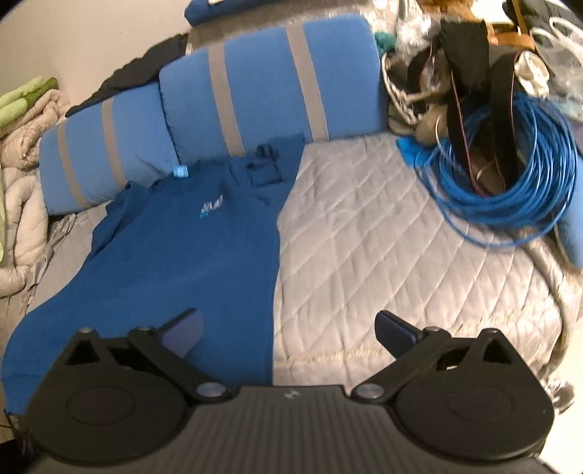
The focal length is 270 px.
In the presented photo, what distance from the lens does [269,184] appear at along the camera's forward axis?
0.531m

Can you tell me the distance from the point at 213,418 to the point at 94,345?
0.052 meters

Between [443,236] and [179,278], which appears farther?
[179,278]

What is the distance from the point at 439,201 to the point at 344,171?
20.1 cm

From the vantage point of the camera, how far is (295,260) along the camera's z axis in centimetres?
41.0

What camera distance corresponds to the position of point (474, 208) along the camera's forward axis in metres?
0.367

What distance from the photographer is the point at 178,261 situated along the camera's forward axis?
467mm

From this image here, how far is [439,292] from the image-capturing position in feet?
1.047

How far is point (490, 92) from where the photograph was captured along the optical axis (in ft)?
1.165

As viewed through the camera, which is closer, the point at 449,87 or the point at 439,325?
the point at 439,325

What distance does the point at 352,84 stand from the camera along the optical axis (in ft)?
1.818

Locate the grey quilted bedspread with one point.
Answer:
(383,233)

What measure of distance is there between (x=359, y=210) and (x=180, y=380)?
0.430 m

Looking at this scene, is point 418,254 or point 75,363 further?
point 418,254

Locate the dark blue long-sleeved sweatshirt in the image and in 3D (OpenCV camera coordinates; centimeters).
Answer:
(190, 255), at (-18.0, 1.8, 47.2)

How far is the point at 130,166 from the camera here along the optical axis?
0.675 m

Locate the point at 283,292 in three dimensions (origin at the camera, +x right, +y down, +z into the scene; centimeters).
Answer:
(-0.9, 6.4, 37.8)

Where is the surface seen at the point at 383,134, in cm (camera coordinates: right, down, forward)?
(23.1, -27.3, 61.0)

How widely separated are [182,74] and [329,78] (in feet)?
1.241
